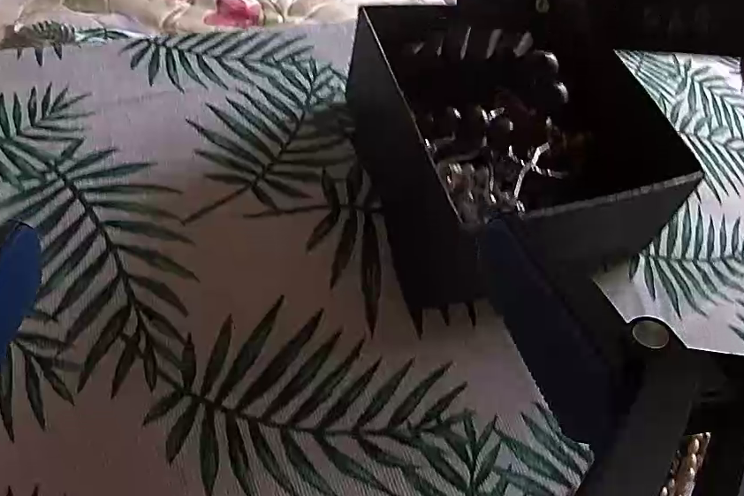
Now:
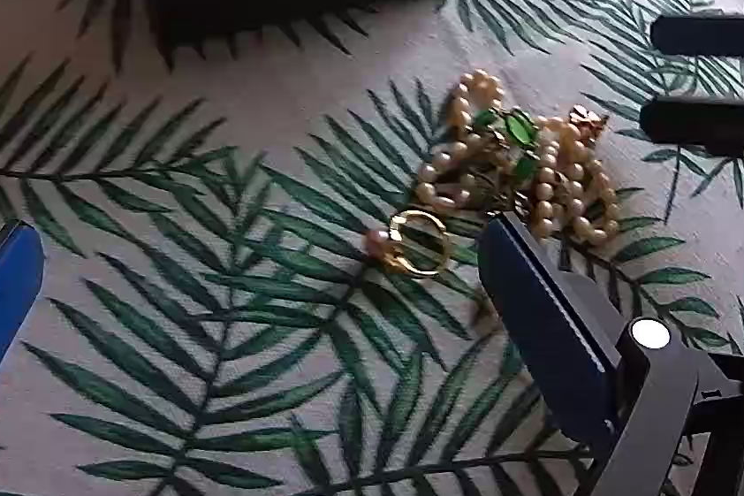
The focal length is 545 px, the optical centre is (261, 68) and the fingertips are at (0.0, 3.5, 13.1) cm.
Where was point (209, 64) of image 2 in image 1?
[453, 329]
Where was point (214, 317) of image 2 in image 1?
out of view
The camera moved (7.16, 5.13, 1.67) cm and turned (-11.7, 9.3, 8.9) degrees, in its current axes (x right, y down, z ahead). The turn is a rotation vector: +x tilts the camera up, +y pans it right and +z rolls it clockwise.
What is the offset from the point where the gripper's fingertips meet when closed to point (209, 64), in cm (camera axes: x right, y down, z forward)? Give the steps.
In image 1: (453, 329)
Lens distortion: too large to triangulate
Depth by eye ≈ 19.2 cm
Right of the camera = (x - centre x) × depth / focal length = (209 - 261) × 19.2 / 545 = -1.8 cm
Down from the camera = (y - centre y) × depth / focal length = (64 - 68) × 19.2 / 545 = -0.1 cm
From the fingertips = (right, down, depth) - fingertips = (-1.8, -0.1, 19.2) - (0.0, 3.5, 13.1) = (-1.8, -3.6, 6.1) cm
Would the fingertips close on that exact spot? no
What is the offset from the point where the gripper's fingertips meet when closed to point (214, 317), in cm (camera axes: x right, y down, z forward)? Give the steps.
In image 1: out of view, so can't triangulate
Depth by eye ≈ 13.3 cm
Right of the camera ≈ -1.2 cm
Down from the camera ≈ 6.6 cm
From the fingertips = (right, down, depth) - fingertips = (-1.2, 6.6, 13.3) - (0.0, 3.5, 13.1) = (-1.2, 3.1, 0.2) cm
Would the fingertips close on that exact spot? no
